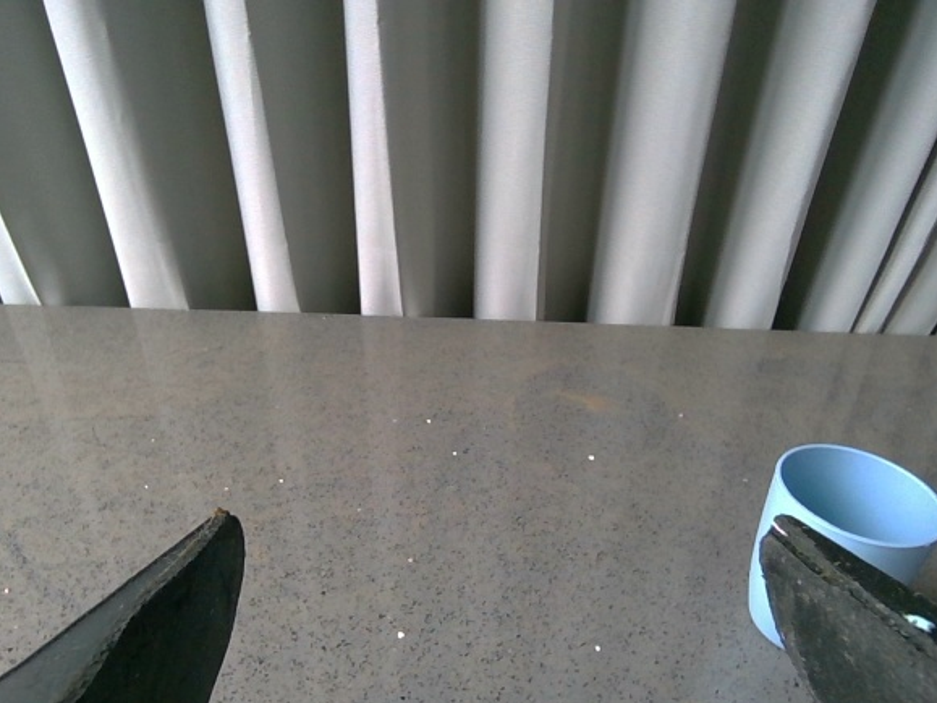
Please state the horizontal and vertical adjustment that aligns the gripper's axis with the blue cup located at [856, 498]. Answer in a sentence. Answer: The sideways and vertical offset from the gripper's axis to the blue cup located at [856, 498] is 8.9 inches to the right and 6.3 inches down.
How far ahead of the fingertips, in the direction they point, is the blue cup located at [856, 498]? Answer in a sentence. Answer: The blue cup located at [856, 498] is 8.1 inches ahead.
